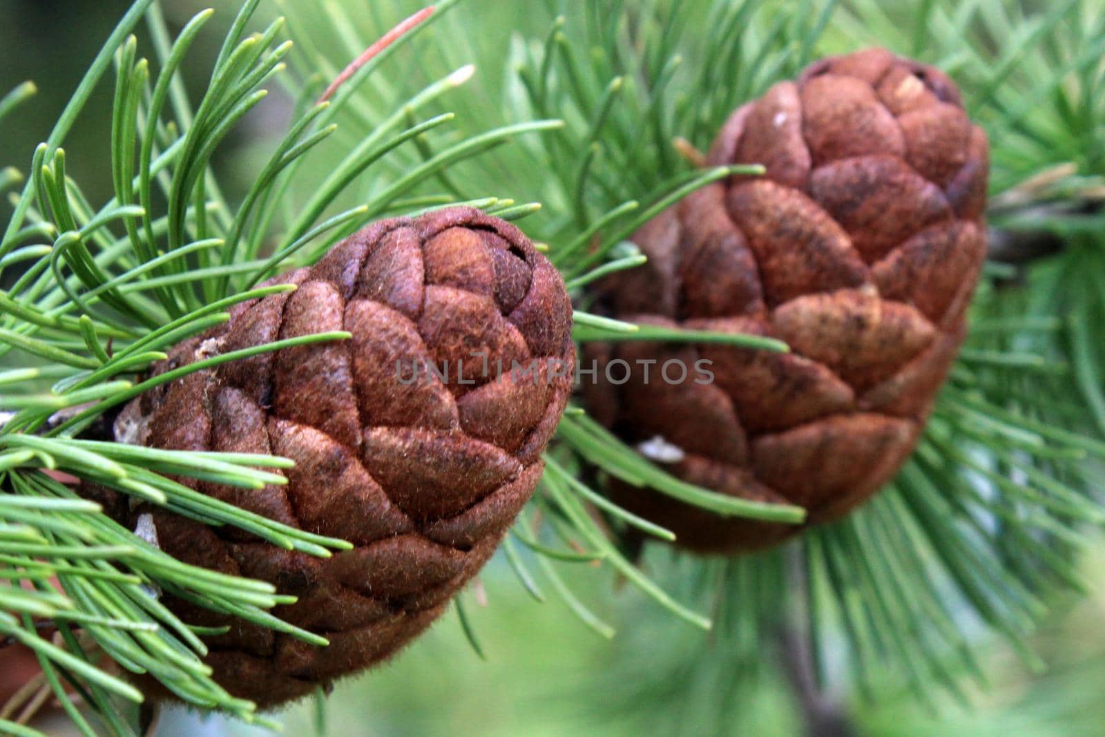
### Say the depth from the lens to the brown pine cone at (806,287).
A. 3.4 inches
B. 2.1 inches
A. 3.4 inches

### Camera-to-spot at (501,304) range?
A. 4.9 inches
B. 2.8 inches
B. 2.8 inches

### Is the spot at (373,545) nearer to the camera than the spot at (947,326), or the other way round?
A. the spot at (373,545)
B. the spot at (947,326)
A. the spot at (373,545)

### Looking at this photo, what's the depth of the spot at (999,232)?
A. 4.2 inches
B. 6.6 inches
A. 4.2 inches

